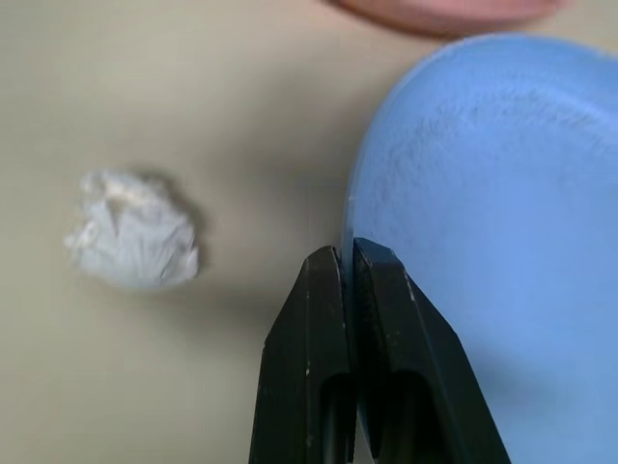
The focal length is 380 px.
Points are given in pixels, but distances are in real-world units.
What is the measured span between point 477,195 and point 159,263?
0.11 metres

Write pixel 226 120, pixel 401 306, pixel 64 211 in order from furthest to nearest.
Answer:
pixel 226 120, pixel 64 211, pixel 401 306

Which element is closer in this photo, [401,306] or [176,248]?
[401,306]

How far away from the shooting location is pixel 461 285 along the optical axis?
0.404 ft

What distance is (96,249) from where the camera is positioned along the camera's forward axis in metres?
0.12

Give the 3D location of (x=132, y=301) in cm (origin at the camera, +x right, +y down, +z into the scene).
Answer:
(-5.3, 2.2, 11.7)

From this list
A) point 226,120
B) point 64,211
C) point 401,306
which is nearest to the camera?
point 401,306

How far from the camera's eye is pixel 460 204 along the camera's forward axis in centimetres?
13.4

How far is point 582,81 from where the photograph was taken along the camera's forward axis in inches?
6.33

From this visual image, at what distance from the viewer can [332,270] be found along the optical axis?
78 millimetres

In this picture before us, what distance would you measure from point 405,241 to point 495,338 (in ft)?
0.14

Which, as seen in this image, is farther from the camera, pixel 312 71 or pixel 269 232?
pixel 312 71

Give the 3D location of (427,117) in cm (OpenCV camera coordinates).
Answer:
(4.3, -4.1, 13.6)

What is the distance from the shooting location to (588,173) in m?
0.16

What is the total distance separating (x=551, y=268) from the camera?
0.14 meters

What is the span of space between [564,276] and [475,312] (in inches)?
1.69

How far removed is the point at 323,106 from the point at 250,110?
30mm

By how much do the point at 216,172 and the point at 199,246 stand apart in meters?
0.03

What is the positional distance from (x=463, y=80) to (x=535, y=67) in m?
0.04

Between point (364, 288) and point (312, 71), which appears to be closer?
point (364, 288)

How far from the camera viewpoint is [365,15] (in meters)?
0.18

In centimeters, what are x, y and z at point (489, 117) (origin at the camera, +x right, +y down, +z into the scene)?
(7.2, -4.4, 14.8)

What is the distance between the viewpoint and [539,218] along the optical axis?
0.14 meters
